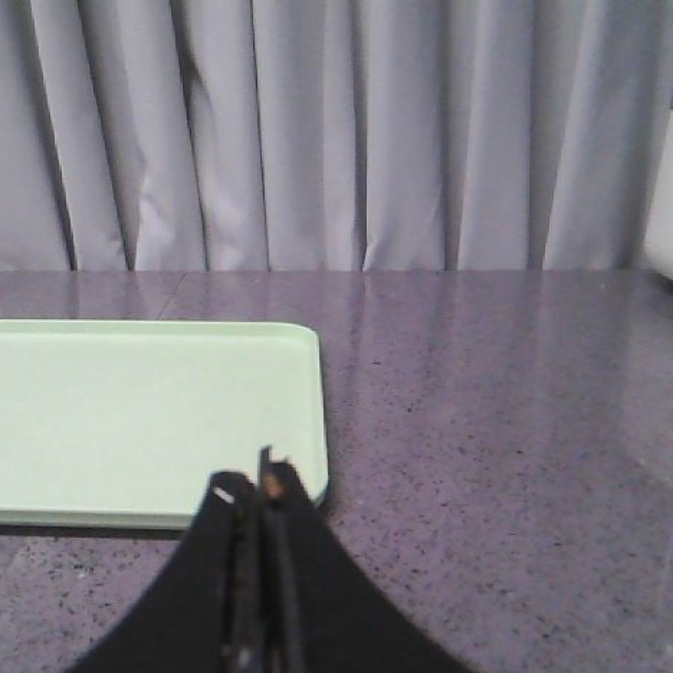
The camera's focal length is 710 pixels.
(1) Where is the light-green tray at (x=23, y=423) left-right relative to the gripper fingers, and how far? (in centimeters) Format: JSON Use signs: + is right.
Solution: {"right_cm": -13.0}
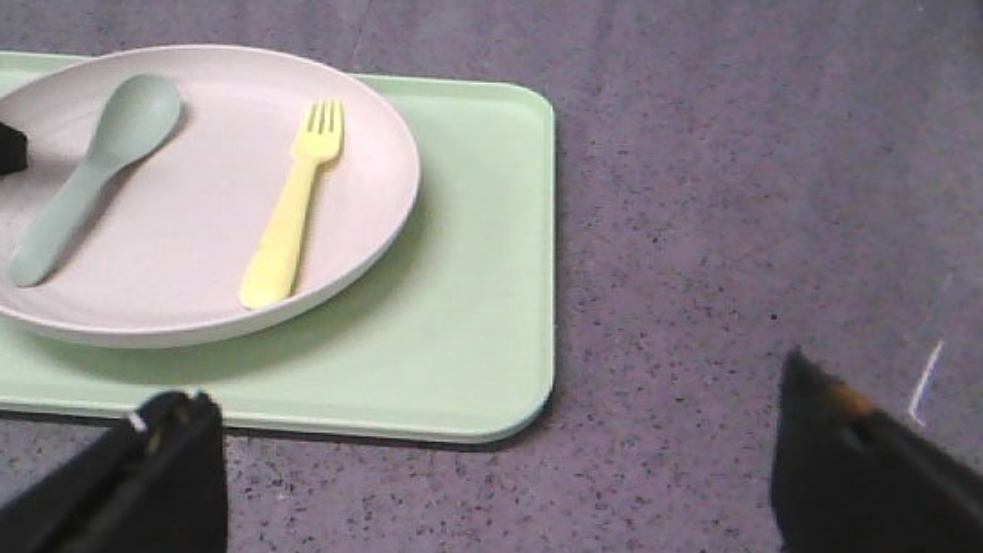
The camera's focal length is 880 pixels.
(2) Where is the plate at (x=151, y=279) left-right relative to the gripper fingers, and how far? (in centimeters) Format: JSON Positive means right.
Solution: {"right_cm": -15.6}
